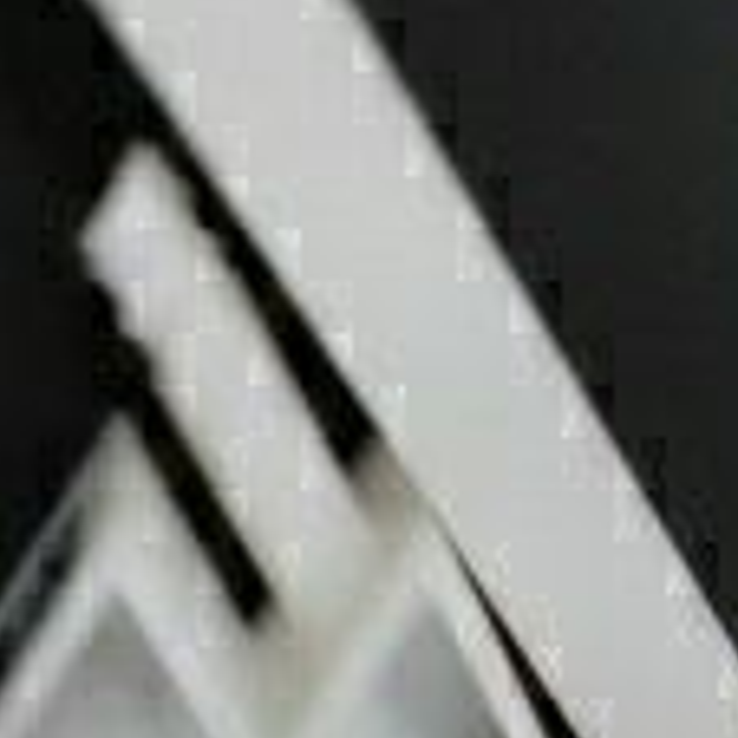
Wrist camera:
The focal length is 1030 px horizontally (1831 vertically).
How far into the scene is the surface at <597, 682>, counting from the camera?
(A) 10 inches (B) 6 inches (C) 4 inches (D) 2 inches
(B) 6 inches
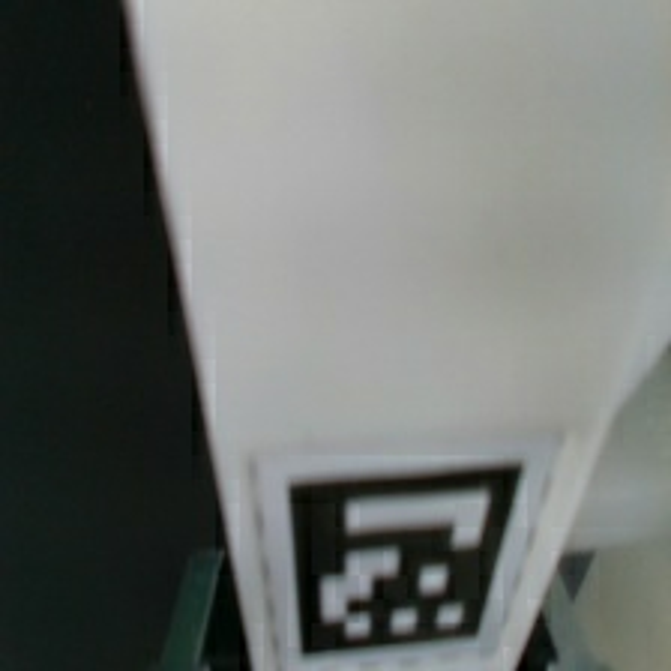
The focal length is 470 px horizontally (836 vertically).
How far into the scene is the surface at <166, 480>, counting from the camera?
(A) 4 inches (B) 15 inches (C) 2 inches (D) 8 inches
(D) 8 inches
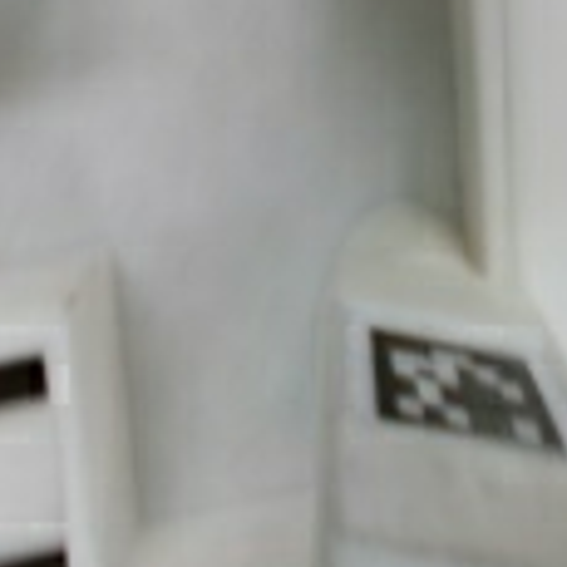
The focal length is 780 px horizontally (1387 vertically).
How far into the scene is the surface at <253, 253>, counting from the camera?
(A) 3 inches (B) 6 inches
(B) 6 inches
